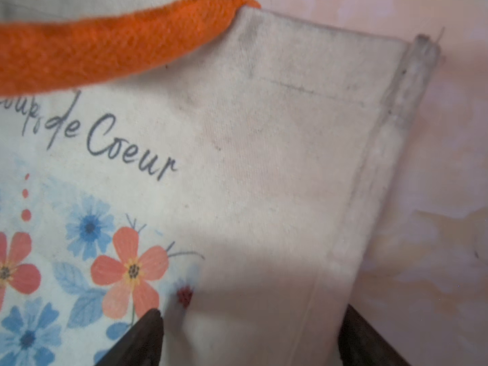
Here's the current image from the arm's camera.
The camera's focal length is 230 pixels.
> Tell me whether the cloth at (184, 188) is above or below the gripper axis in the wrist view, and how far.
A) down: 4 centimeters B) up: 4 centimeters
B
> Would you say the leaf at (87, 309) is left or right of the gripper?
A) left B) right
A
> How much do the fingers need to go left or right to get in line with the cloth at (184, 188)?
A) right: 3 centimeters B) left: 3 centimeters
B
> Camera-to-leaf at (87, 309) range?
A) 5 centimeters B) 11 centimeters
B
